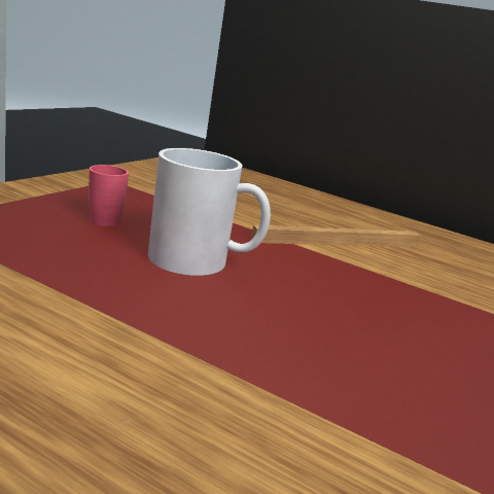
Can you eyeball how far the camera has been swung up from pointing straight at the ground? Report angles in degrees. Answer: 69°
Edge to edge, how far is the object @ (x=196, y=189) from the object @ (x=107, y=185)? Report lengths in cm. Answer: 6.7 centimetres
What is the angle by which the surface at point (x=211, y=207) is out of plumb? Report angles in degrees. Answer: 0°
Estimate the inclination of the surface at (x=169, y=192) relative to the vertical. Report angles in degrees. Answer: 0°
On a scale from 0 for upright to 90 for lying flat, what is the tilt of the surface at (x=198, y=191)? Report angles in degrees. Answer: 0°
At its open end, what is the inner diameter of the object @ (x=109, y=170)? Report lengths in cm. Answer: 4.1 centimetres
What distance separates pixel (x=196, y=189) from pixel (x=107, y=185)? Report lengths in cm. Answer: 15.1 centimetres
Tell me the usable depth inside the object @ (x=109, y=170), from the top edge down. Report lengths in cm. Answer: 6.1 centimetres
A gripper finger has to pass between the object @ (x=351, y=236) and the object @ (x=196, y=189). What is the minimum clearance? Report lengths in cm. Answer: 7.0 centimetres
